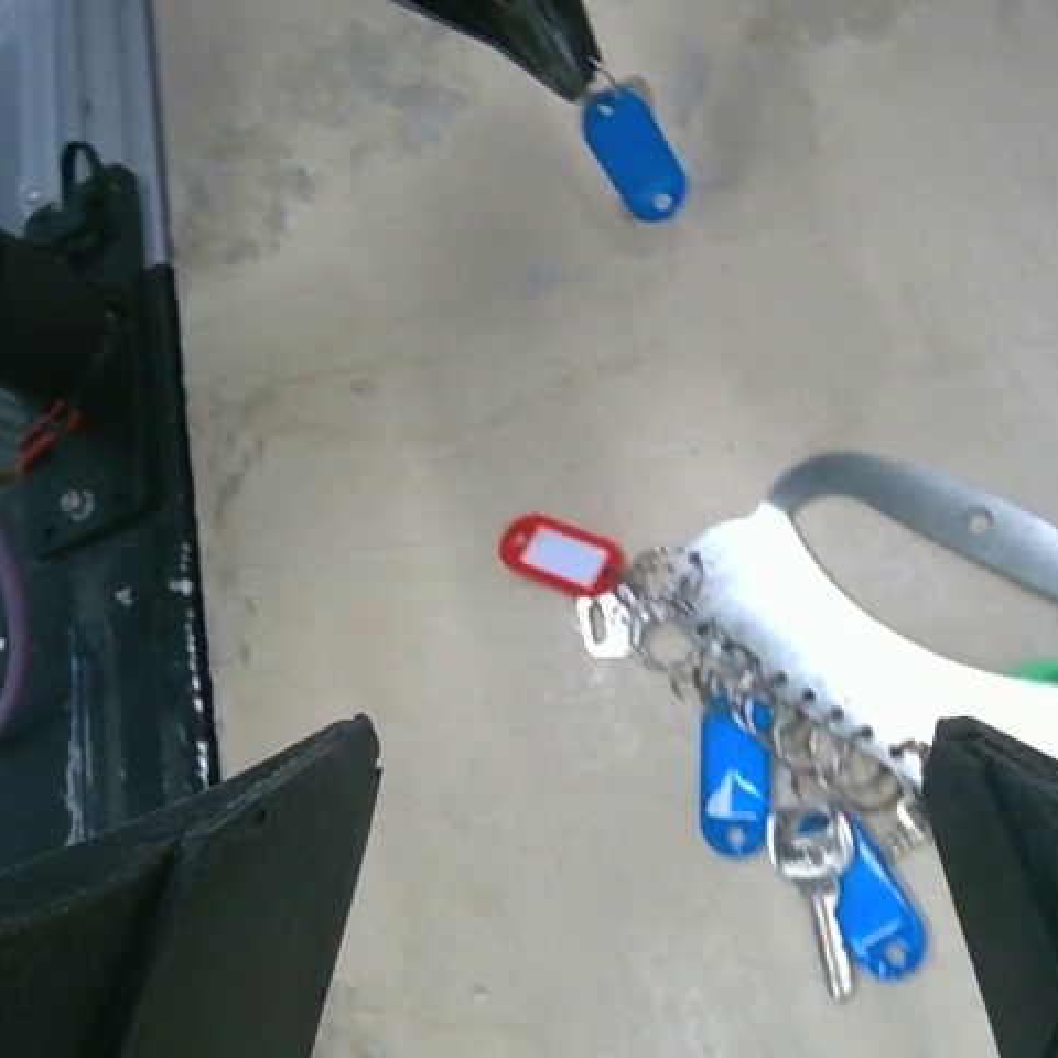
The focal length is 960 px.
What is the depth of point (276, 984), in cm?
10.7
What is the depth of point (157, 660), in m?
0.39
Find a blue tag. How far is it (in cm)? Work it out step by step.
Position in the image: (627, 142)
Endpoints: (601, 93), (668, 217)
Span in pixels = sqrt((668 - 601)^2 + (217 - 93)^2) = 141 px
True span ≈ 4.7 cm
Depth = focal length * true span / span in pixels = 960 * 4.7 / 141 = 32.0 cm
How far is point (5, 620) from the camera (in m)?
0.42
